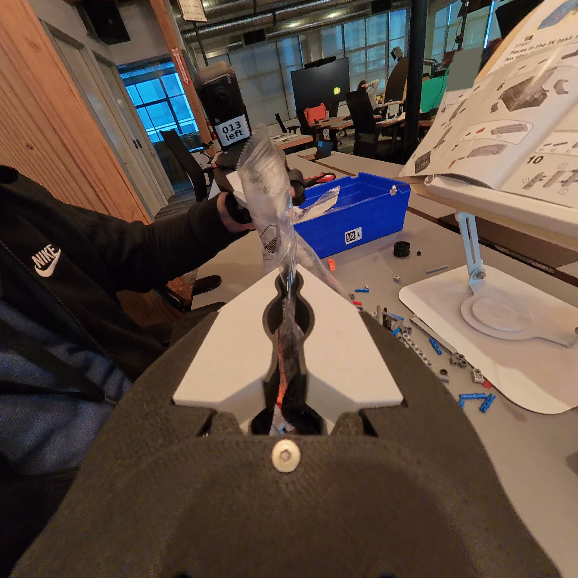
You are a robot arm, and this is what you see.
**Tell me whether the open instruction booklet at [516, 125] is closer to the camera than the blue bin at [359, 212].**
yes

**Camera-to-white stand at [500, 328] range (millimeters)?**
301

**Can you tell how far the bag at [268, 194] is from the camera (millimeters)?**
128

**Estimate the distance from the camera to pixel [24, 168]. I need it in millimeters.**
504

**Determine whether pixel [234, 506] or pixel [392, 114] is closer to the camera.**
pixel [234, 506]

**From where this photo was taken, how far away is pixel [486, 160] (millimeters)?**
235

